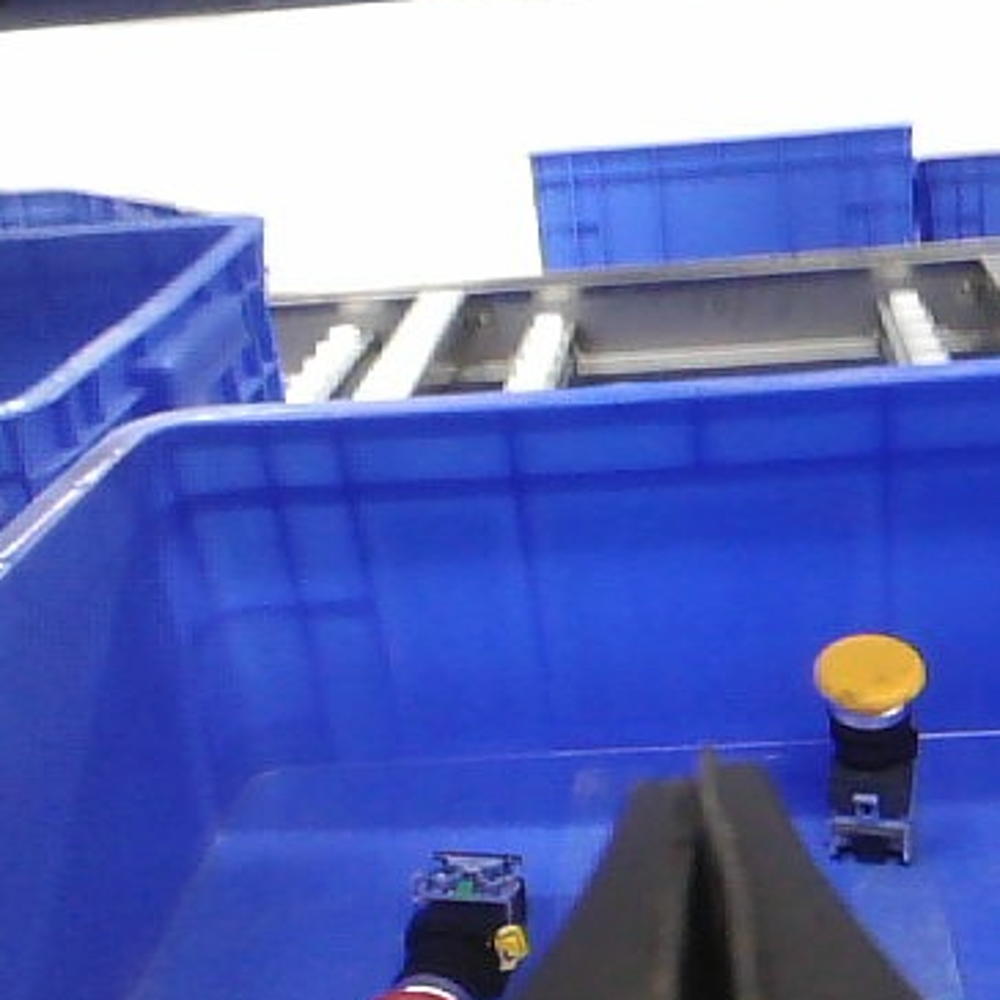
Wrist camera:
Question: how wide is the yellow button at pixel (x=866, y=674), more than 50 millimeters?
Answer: no

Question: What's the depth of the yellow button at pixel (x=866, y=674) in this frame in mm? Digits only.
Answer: 466

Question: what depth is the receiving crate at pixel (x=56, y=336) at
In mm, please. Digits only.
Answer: 835

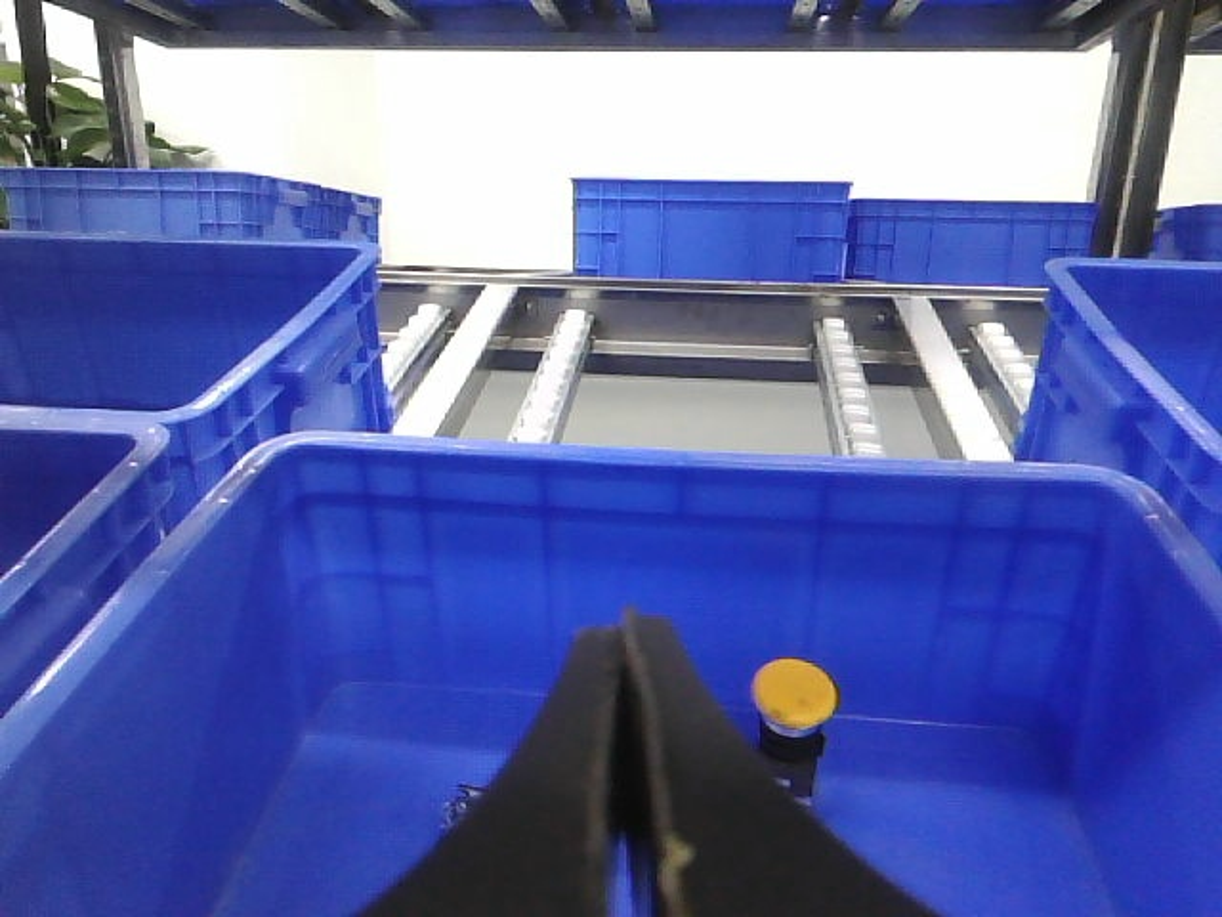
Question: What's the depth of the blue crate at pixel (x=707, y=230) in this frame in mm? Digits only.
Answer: 1461

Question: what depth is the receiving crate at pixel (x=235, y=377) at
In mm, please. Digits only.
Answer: 548

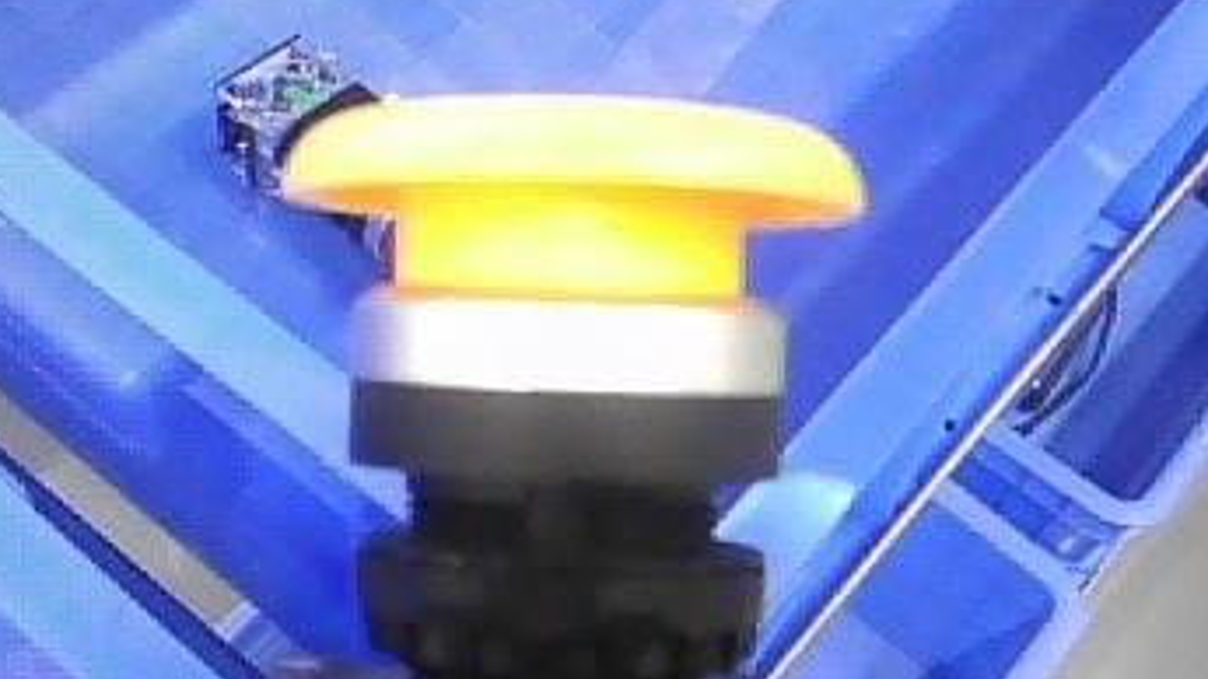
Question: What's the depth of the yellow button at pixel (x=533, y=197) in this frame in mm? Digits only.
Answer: 97

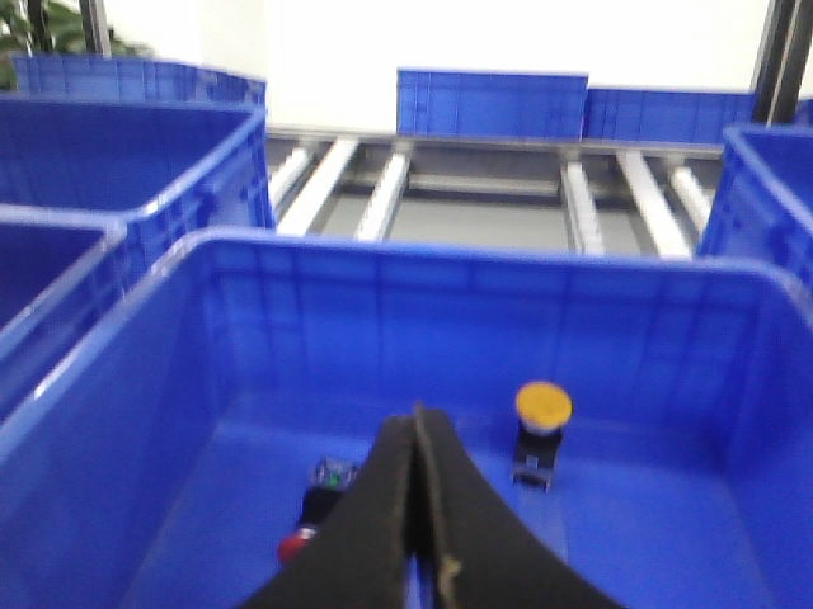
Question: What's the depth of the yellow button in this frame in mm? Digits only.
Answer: 435

